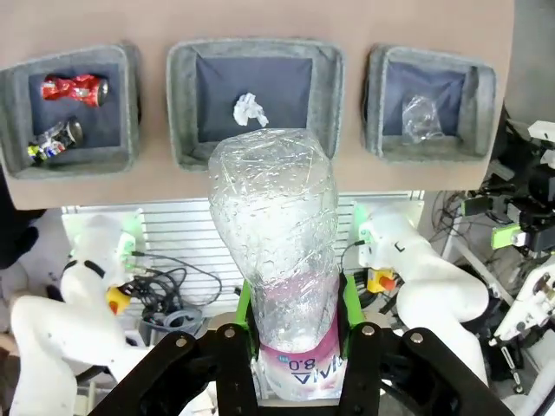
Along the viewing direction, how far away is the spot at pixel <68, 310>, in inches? 18.9 inches
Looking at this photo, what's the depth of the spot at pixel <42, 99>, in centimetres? 45.1 centimetres
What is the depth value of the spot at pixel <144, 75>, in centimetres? 48.7 centimetres
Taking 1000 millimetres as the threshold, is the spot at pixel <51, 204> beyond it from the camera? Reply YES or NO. NO
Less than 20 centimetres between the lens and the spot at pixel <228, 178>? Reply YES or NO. YES
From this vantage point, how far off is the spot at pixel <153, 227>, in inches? 31.5 inches
